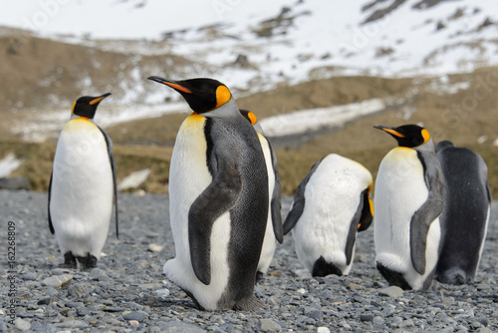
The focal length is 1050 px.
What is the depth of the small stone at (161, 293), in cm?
706.6
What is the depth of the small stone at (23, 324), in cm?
491.6
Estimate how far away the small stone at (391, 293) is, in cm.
809.4
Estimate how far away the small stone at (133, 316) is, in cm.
541.4
